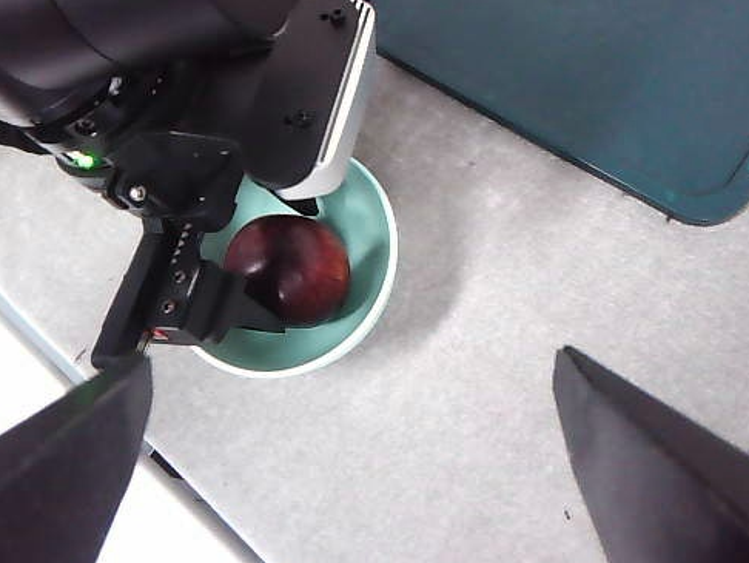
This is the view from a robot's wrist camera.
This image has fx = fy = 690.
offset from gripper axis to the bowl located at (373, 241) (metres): 0.011 right, 0.078 down
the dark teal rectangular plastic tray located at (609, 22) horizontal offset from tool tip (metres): 0.144 right
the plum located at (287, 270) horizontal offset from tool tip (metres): 0.032 left
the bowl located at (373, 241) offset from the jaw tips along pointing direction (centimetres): 22.9
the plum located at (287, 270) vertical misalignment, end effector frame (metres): 0.076 down
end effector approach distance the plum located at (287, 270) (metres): 0.191
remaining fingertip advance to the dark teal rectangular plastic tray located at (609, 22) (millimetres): 299
